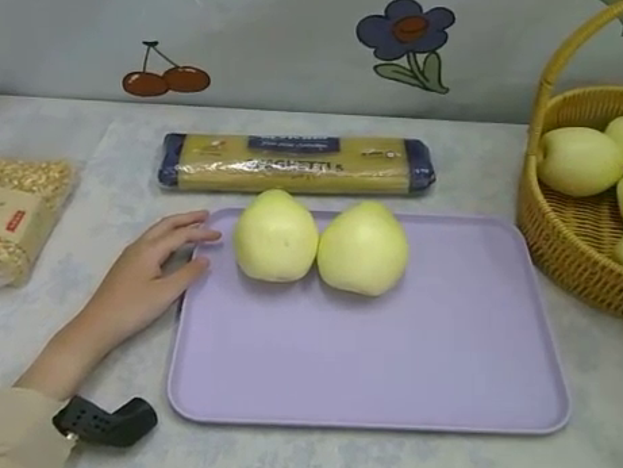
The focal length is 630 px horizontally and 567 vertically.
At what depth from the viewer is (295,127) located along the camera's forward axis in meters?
0.69

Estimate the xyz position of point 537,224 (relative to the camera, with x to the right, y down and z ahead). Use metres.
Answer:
(0.197, -0.011, 0.558)

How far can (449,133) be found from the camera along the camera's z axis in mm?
699

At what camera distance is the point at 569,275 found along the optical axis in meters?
0.55

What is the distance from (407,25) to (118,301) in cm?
39.6

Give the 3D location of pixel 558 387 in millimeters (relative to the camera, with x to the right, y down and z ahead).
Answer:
(188, 127, 509)

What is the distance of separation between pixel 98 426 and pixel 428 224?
33.6cm

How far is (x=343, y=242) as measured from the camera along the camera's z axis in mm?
534

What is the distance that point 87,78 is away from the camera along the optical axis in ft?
2.28

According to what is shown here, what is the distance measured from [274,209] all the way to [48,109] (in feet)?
1.15

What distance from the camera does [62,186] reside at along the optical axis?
599 millimetres

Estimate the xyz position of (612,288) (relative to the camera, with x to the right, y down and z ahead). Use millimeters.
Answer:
(242, 47, 522)

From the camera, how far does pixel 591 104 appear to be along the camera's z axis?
64.1 cm

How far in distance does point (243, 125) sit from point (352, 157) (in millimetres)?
148

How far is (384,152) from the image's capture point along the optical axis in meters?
0.64

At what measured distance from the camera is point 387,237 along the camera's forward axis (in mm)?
536
